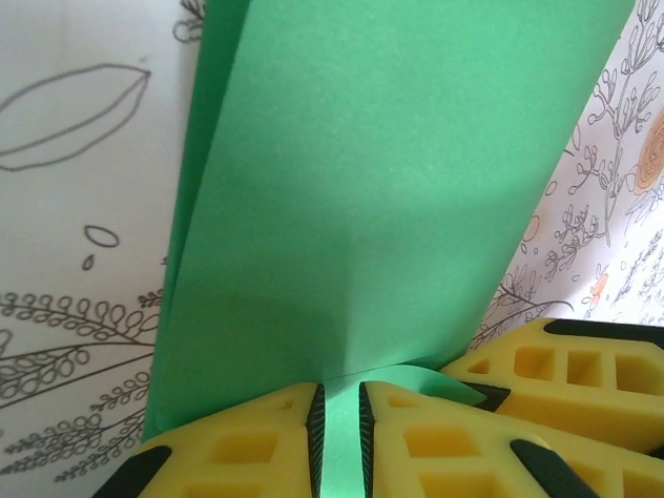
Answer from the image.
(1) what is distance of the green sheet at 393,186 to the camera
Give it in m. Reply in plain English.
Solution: It's about 0.082 metres away.
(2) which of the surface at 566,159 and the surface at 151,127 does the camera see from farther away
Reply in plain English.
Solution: The surface at 566,159 is further away.
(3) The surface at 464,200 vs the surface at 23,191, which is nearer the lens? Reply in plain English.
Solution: The surface at 23,191 is the nearer one.
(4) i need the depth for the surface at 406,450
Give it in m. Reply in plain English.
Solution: I'd say 0.062 metres.
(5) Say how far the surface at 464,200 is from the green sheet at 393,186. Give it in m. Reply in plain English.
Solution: The distance is about 0.025 metres.
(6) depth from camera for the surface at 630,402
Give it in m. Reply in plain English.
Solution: About 0.097 metres.
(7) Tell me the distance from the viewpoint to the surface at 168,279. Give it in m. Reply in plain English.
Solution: 0.063 metres or so.
